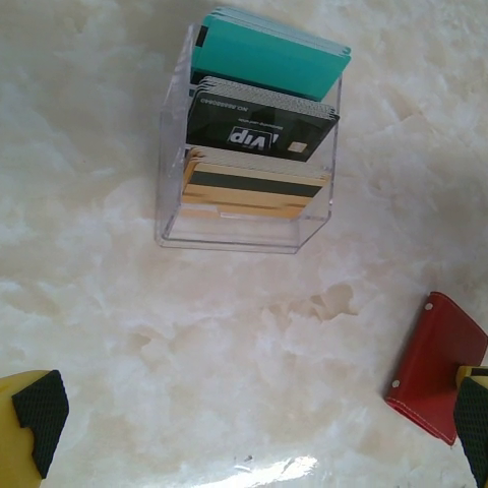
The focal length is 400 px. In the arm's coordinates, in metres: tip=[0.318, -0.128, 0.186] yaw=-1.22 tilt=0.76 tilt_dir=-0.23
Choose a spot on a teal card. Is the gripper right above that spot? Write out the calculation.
Teal card: pixel (269, 56)
Spot straight below the gripper: (131, 342)
Offset right in the image ≈ 0.055 m
Offset up in the image ≈ 0.165 m
Image right, in the arm's axes = (cos(yaw), sin(yaw)) = (cos(-1.22), sin(-1.22)) = (0.344, -0.939)
Image up, in the arm's axes = (-sin(yaw), cos(yaw)) = (0.939, 0.344)
Move = offset right * image right + offset up * image up = 0.055 * (0.344, -0.939) + 0.165 * (0.939, 0.344) = (0.174, 0.005) m
Goal = tip + move = (0.318, -0.128) + (0.174, 0.005) = (0.492, -0.123) m
Distance to move = sqrt(0.174^2 + 0.005^2) = 0.174 m
Lined up (within 0.02 m)? 0.174 >= 0.02, so no
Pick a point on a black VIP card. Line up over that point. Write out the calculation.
Black VIP card: pixel (254, 127)
Spot straight below the gripper: (131, 342)
Offset right in the image ≈ 0.054 m
Offset up in the image ≈ 0.128 m
Image right, in the arm's axes = (cos(yaw), sin(yaw)) = (cos(-1.22), sin(-1.22)) = (0.344, -0.939)
Image up, in the arm's axes = (-sin(yaw), cos(yaw)) = (0.939, 0.344)
Move = offset right * image right + offset up * image up = 0.054 * (0.344, -0.939) + 0.128 * (0.939, 0.344) = (0.139, -0.007) m
Goal = tip + move = (0.318, -0.128) + (0.139, -0.007) = (0.457, -0.135) m
Distance to move = sqrt(0.139^2 + (-0.007)^2) = 0.139 m
Lined up before moving (within 0.02 m)? 0.139 >= 0.02, so no
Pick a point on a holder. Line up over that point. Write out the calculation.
Holder: pixel (436, 368)
Spot straight below the gripper: (131, 342)
Offset right in the image ≈ 0.242 m
Offset up in the image ≈ -0.027 m
Image right, in the arm's axes = (cos(yaw), sin(yaw)) = (cos(-1.22), sin(-1.22)) = (0.344, -0.939)
Image up, in the arm's axes = (-sin(yaw), cos(yaw)) = (0.939, 0.344)
Move = offset right * image right + offset up * image up = 0.242 * (0.344, -0.939) + (-0.027) * (0.939, 0.344) = (0.058, -0.237) m
Goal = tip + move = (0.318, -0.128) + (0.058, -0.237) = (0.376, -0.365) m
Distance to move = sqrt(0.058^2 + (-0.237)^2) = 0.244 m
Lined up before moving (within 0.02 m)? 0.244 >= 0.02, so no
